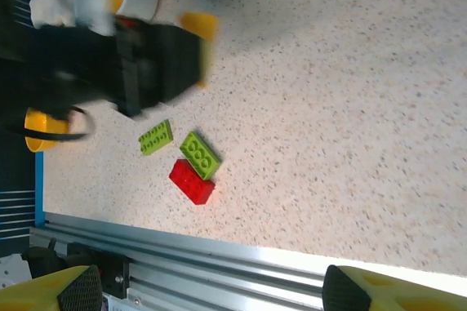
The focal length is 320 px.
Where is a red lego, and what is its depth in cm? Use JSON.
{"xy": [195, 188], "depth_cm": 41.4}
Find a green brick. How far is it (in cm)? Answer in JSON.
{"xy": [195, 150], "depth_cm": 42.8}
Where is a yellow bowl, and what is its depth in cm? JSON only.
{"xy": [39, 122], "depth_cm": 69.0}
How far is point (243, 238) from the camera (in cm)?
38.8
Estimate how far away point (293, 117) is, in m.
0.349
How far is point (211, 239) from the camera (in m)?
0.423
